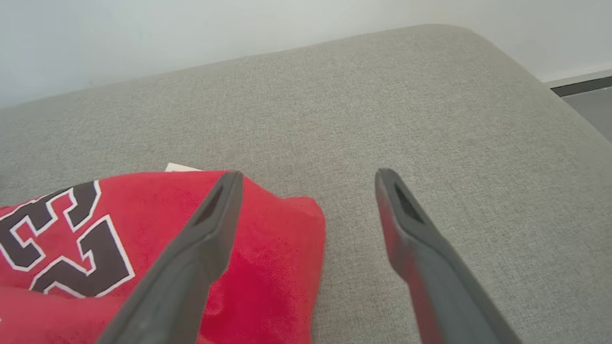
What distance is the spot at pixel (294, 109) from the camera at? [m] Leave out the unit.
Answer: 0.339
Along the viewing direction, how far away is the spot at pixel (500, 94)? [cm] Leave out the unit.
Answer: 33.5
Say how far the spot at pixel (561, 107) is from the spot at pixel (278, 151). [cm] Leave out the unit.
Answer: 29.7
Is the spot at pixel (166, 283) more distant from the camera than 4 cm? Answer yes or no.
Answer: yes
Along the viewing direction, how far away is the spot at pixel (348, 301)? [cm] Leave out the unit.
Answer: 21.2
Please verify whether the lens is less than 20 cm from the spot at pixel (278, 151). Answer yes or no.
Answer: no
